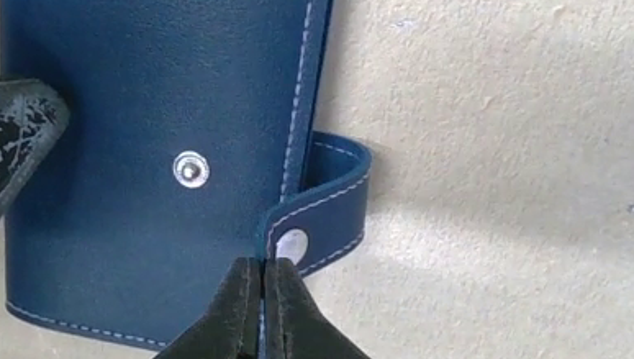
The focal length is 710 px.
How far is pixel (x=371, y=115) from me, looking through this camera?
7 inches
What's the distance from my viewpoint to pixel (x=223, y=28)?
6 inches
What's the depth of pixel (x=249, y=286) in this frame?
5 inches
Guess how far pixel (x=346, y=300) is from the lens.
8 inches
Pick the farther one: pixel (x=95, y=69) or pixel (x=312, y=323).
pixel (x=95, y=69)
Work out how far pixel (x=312, y=323) is from pixel (x=371, y=115).
3 inches
How far is pixel (x=577, y=20) located from pixel (x=223, y=28)?
3 inches
